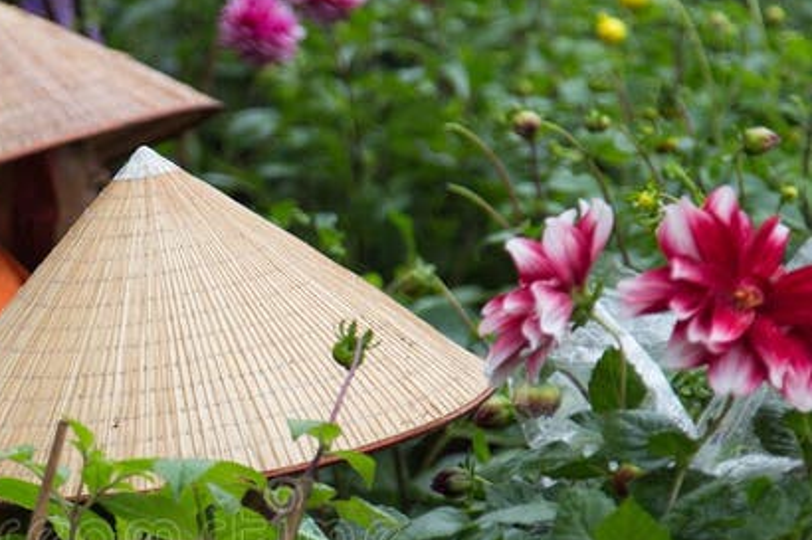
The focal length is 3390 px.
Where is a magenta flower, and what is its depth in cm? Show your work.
Location: (545, 287)
Opposite edges: (494, 374), (599, 198)
Size in the image = √((599 − 494)² + (374 − 198)²) = 205 px
Actual size ≈ 11.5 cm
Depth = focal length × actual size / size in the image = 3390 × 11.5 / 205 = 190.2 cm
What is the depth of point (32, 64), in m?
2.649
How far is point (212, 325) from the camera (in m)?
2.223
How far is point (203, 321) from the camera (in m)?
2.225
